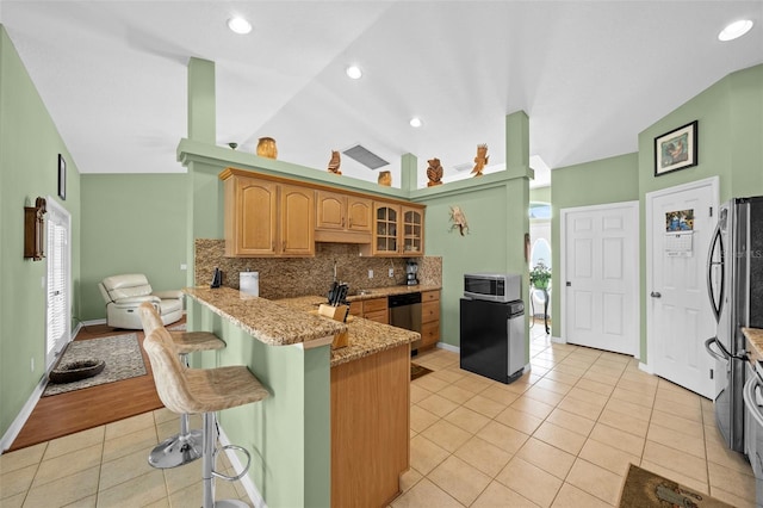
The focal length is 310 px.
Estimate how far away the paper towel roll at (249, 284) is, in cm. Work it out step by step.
Edge pixels: (249, 270), (249, 297)
Actual size ≈ 25.8 cm
Size in pixels = 297 − 270 = 27 px
Distance = focal length × actual size / size in pixels = 310 × 25.8 / 27 = 296.2 cm
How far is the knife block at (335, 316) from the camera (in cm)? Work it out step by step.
Edge pixels: (333, 305), (333, 349)
Actual size ≈ 23.4 cm
Size in pixels = 349 − 305 = 44 px
Distance = focal length × actual size / size in pixels = 310 × 23.4 / 44 = 164.9 cm
